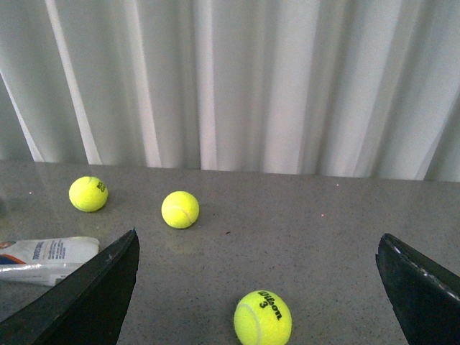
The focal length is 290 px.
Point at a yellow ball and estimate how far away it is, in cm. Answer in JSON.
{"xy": [262, 321], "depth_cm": 31.5}
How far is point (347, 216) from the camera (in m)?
0.571
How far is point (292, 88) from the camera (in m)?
0.612
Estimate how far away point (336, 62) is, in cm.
60.8
